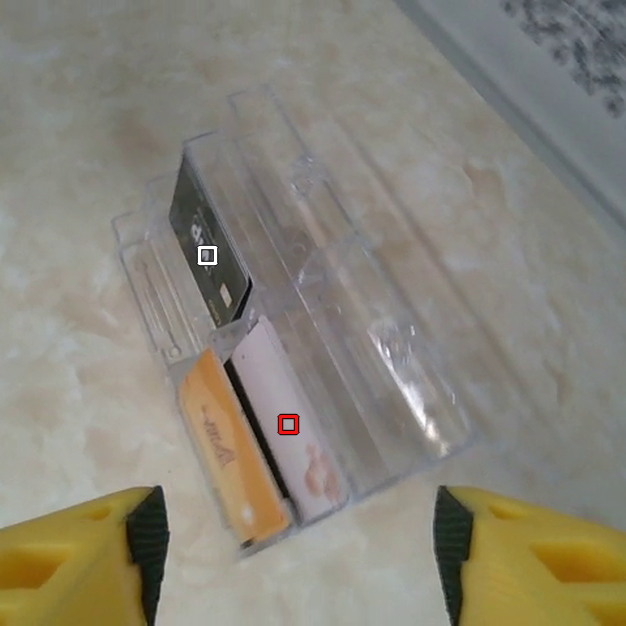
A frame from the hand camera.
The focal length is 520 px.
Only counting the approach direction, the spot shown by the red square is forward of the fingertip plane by 11.0 centimeters.
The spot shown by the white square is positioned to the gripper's left.
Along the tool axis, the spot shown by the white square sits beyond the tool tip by 18.4 centimeters.
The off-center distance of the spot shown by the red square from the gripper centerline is 0.4 centimeters left.
